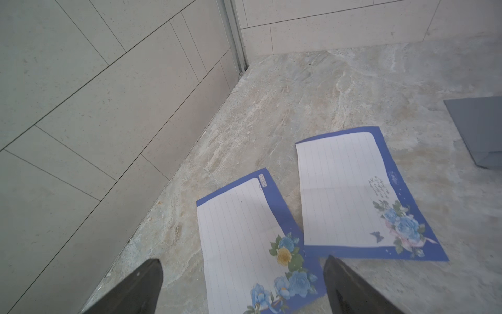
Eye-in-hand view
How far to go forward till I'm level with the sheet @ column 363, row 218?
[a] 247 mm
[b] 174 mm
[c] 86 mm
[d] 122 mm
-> c
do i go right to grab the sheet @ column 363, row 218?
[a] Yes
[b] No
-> a
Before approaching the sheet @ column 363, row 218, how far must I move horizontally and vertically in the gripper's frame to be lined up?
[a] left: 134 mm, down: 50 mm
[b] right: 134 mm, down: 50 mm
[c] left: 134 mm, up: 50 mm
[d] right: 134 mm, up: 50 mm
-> b
